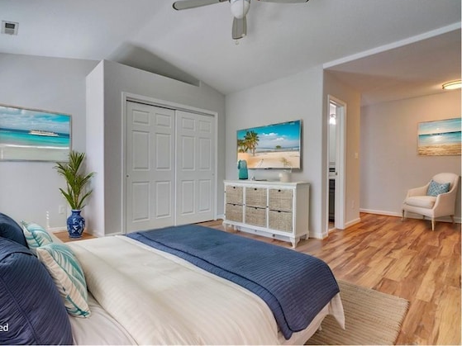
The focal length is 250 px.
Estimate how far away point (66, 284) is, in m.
0.907
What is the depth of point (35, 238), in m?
1.134
